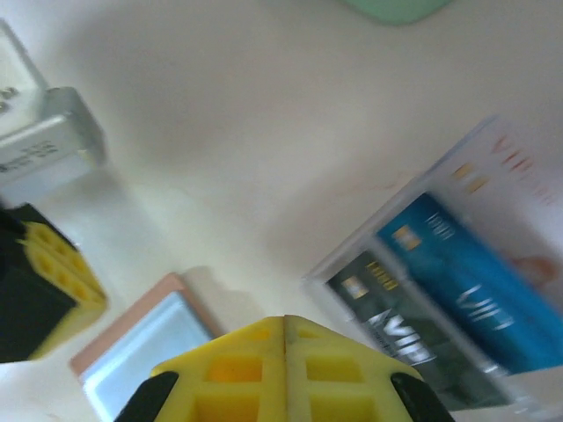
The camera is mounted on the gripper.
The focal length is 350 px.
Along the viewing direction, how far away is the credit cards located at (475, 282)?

14.4 cm

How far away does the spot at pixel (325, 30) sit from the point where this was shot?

21.2 cm

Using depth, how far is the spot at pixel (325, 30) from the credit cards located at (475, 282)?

16.7 cm

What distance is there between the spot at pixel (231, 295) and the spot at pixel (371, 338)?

8.8 cm

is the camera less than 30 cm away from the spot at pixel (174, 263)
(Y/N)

Y

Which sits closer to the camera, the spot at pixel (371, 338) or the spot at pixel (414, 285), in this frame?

the spot at pixel (414, 285)

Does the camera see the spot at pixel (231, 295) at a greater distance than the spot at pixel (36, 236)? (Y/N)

Y

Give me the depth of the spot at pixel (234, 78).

22.6 cm

